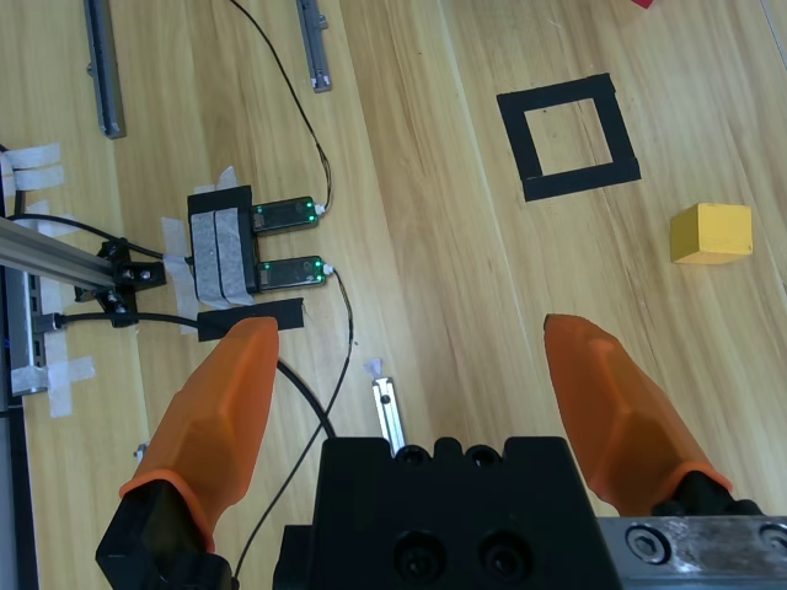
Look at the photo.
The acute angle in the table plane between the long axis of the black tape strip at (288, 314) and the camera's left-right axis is 8°.
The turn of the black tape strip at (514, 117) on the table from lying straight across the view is 76°.
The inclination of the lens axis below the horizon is 80°.
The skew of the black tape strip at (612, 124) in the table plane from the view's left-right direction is 77°.
